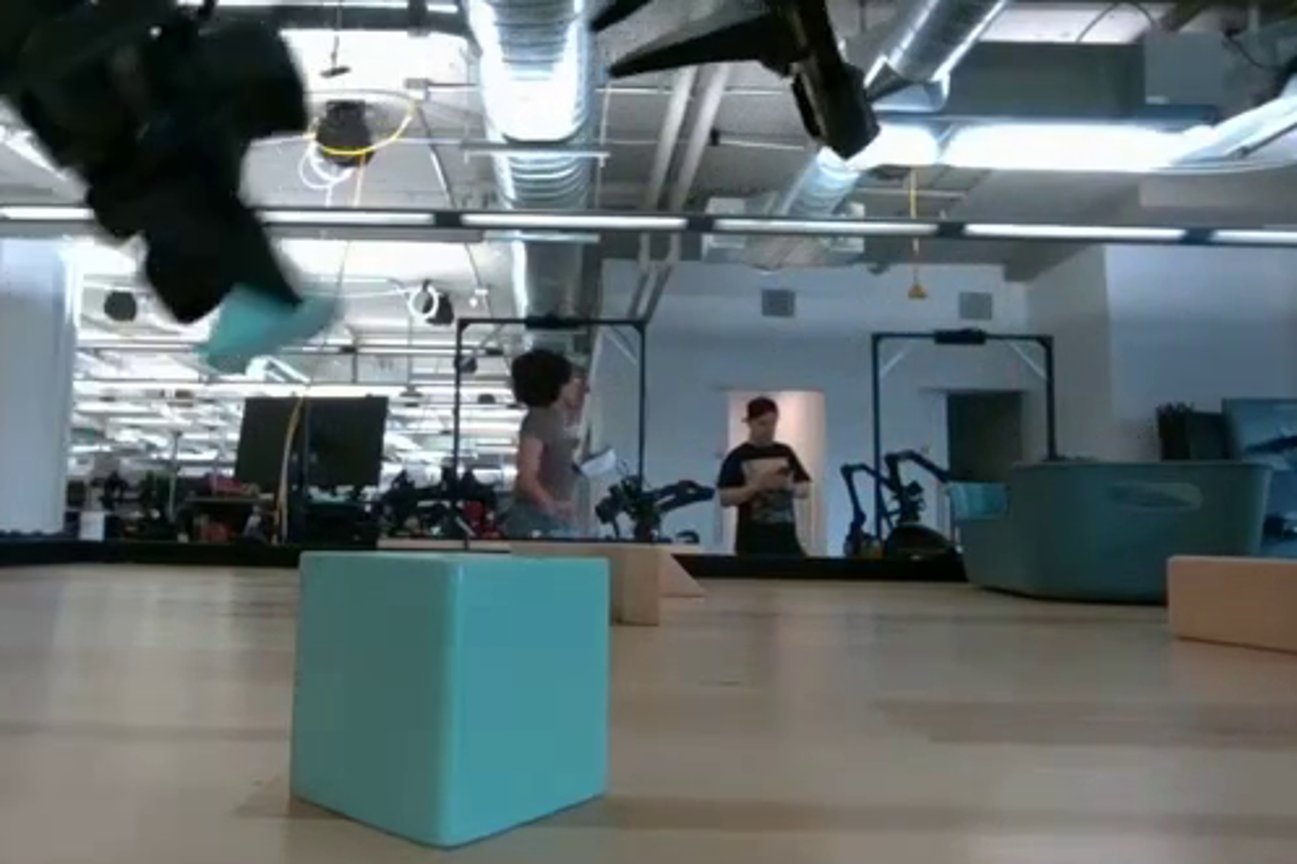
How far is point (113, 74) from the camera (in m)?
0.294
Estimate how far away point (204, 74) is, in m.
0.357
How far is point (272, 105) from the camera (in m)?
0.388
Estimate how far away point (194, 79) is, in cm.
35.9
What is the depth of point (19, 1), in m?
0.349
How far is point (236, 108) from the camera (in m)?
0.380
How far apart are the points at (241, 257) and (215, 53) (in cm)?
9.5
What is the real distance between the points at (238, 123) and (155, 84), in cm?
4.4
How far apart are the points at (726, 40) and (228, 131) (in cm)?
20.8
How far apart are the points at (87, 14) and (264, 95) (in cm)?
10.5
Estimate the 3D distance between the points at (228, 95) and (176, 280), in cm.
8.4
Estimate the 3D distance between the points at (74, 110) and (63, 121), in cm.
2.7
